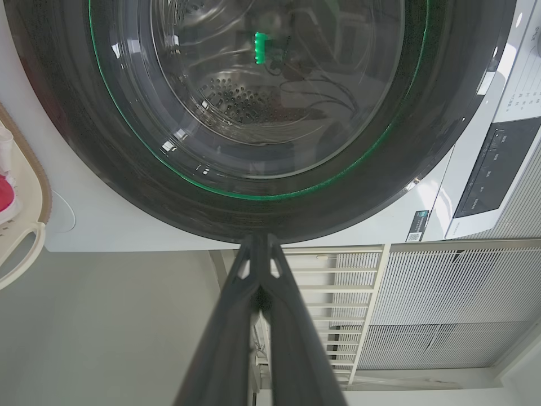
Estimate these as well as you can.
**What's the distance from my viewpoint to the spot at (310,140)? In cm, please. Answer in JSON.**
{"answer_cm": 40.9}

**i need the depth for the spot at (150,238)
In cm, please. Answer in JSON.**
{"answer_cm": 46.2}

**What's the z-distance of the spot at (288,104) from the camera? In cm, please. Answer in JSON.**
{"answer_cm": 40.1}

**Can you tell how far the spot at (313,71) is from the camera? In cm, please. Answer in JSON.**
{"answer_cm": 37.7}

**What's farther from the viewpoint: the spot at (347,80) or the spot at (102,229)? Answer in JSON.**
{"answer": "spot at (102,229)"}

**Tell me the distance between the spot at (347,80) and the spot at (310,140). In cm, please. Answer in JSON.**
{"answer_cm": 9.1}

**is the spot at (537,58) further away than 30 cm from cam
Answer in JSON.**
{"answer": true}

**For the log: distance between the spot at (313,71) and the spot at (288,104)? In cm, please. Answer in JSON.**
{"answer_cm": 5.3}

